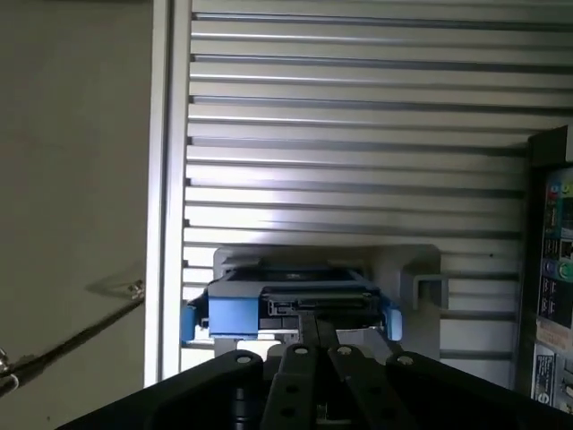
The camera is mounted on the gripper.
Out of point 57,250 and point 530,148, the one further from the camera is point 57,250.
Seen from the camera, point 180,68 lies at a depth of 354mm.
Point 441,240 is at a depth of 350mm.
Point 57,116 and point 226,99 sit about 1168mm from each other.
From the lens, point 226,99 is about 353mm away.
